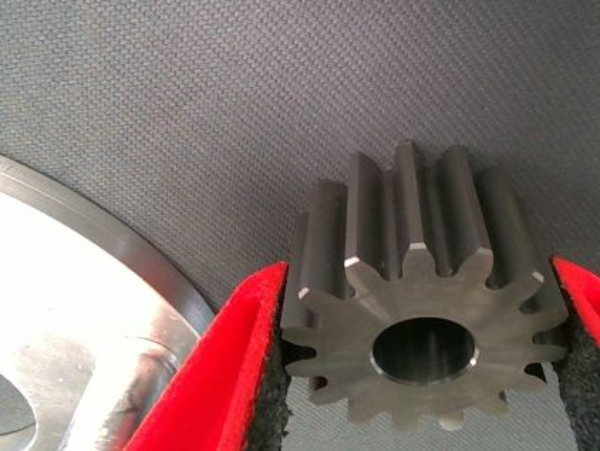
the gear at 425,305 how wide
around 4.0 cm

Estimate the camera's range to the gear at 425,305.
around 7.5 cm

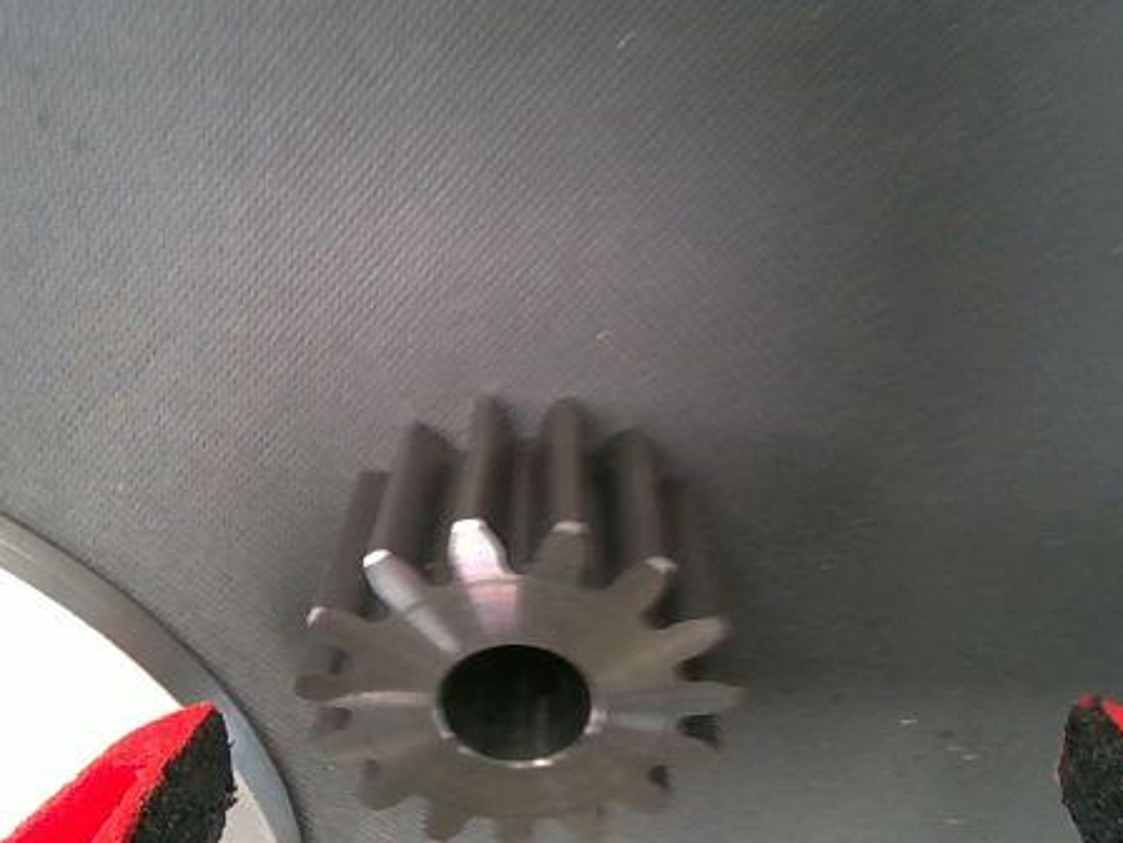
Estimate the camera's range to the gear at 515,608.
around 8.4 cm

